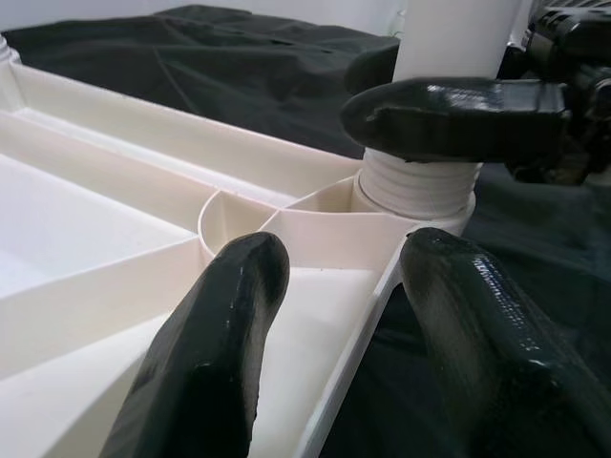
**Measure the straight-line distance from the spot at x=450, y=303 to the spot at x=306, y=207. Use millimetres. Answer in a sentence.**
It's about 123 mm.

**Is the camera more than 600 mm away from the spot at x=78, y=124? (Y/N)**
N

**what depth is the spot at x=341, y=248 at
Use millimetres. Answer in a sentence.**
The spot at x=341, y=248 sits about 180 mm away.

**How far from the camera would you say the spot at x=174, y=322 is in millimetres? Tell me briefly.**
About 63 mm.

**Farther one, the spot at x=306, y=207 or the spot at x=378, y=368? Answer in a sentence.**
The spot at x=306, y=207 is further away.

